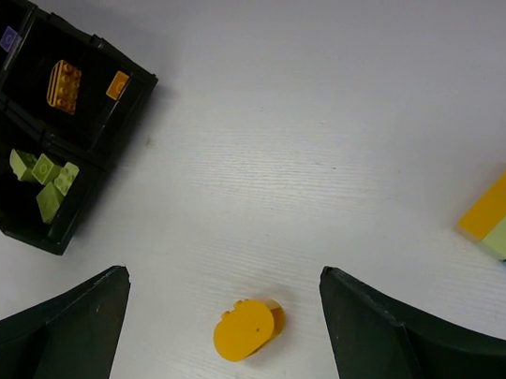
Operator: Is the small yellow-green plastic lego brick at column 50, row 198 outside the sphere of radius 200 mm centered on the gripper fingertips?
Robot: Yep
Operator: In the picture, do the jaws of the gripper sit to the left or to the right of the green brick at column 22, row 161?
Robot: Right
